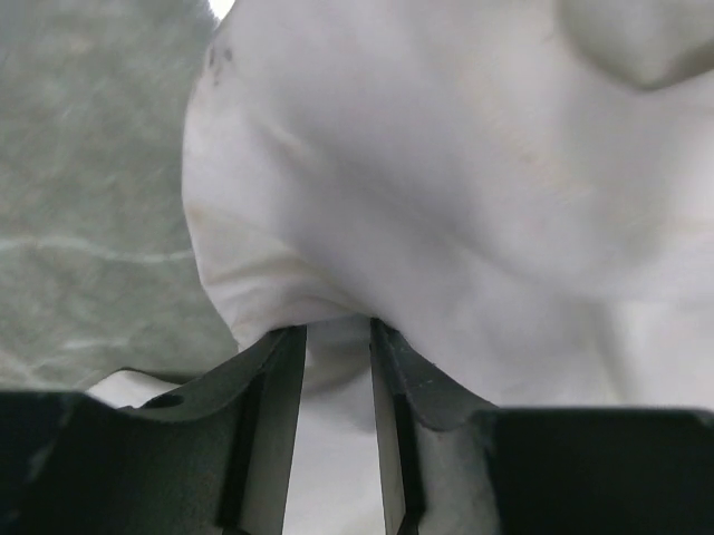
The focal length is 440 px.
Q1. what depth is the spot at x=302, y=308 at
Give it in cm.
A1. 14.6

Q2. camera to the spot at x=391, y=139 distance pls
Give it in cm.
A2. 11.2

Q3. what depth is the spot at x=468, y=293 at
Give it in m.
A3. 0.142

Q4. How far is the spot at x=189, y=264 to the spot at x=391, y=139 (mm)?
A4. 76

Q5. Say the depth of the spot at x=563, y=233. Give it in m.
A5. 0.124

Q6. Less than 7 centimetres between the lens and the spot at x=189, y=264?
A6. No.

